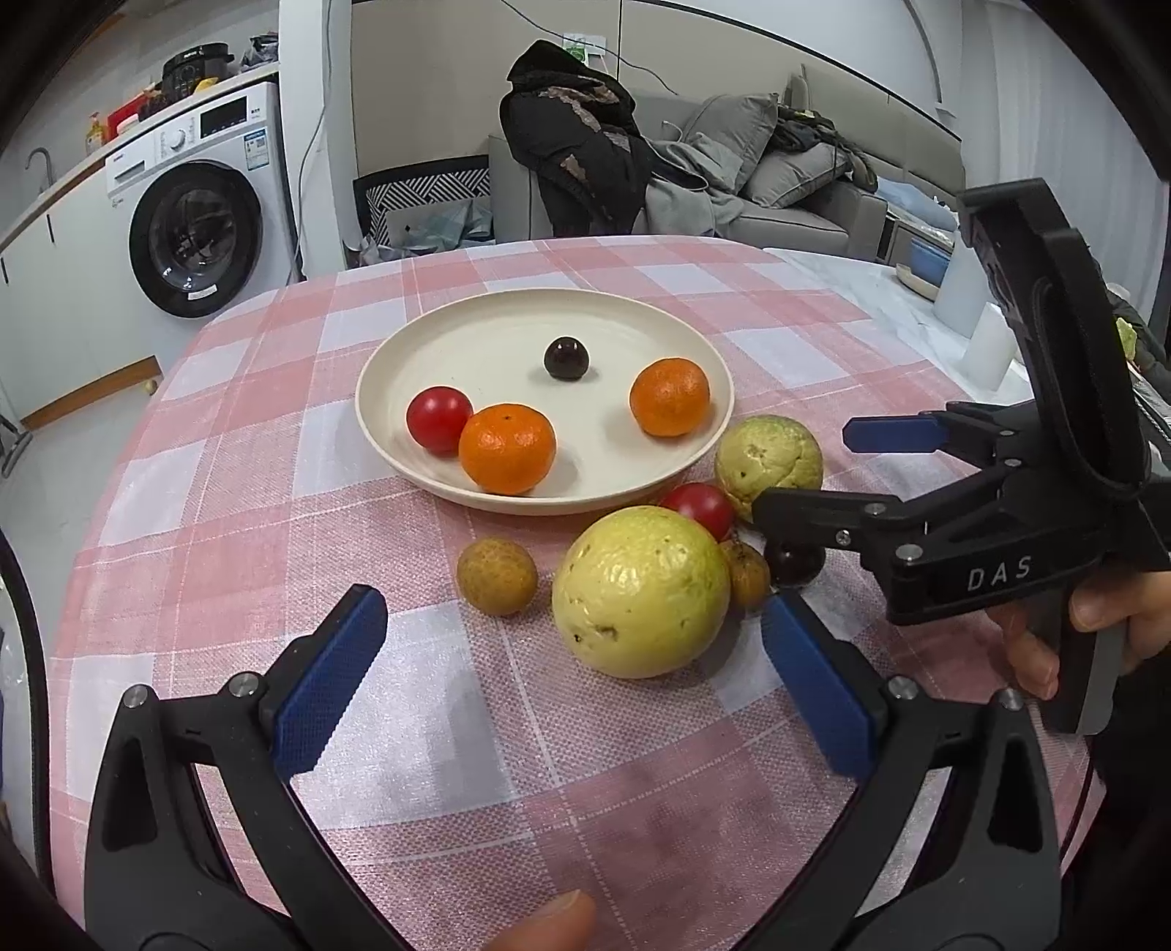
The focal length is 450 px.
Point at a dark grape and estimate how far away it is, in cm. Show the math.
Pixel: (567, 361)
Edge pixels: (566, 336), (566, 381)
Size in the image = 381 - 336 = 45 px
Physical size ≈ 2.5 cm
Distance = focal length · physical size / size in the image = 450 · 2.5 / 45 = 25.0 cm
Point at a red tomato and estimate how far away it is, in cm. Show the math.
Pixel: (440, 410)
Edge pixels: (424, 447), (450, 388)
Size in the image = √((450 - 424)² + (447 - 388)²) = 64 px
Physical size ≈ 2.9 cm
Distance = focal length · physical size / size in the image = 450 · 2.9 / 64 = 20.4 cm
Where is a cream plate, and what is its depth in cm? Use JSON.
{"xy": [485, 344], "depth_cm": 27.8}
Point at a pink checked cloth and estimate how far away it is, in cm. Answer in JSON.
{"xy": [485, 777], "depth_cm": 11.0}
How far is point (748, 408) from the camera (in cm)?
25.1
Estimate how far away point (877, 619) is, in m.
0.149
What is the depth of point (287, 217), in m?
0.938
